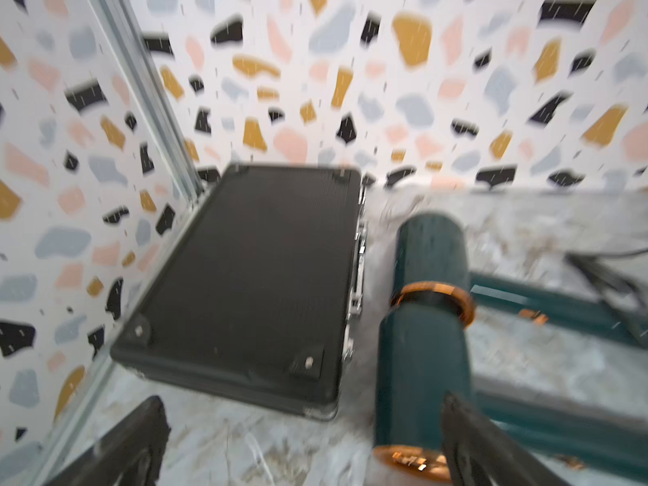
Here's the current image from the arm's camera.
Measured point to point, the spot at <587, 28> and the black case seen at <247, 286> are 46 centimeters apart.
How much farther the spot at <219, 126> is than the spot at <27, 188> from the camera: 18 centimeters.
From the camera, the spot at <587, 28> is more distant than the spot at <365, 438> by 11 centimeters.
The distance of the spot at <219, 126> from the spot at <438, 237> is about 36 centimeters.
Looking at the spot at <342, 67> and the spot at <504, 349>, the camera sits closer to the spot at <504, 349>.
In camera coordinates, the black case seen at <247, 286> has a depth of 26 centimeters.
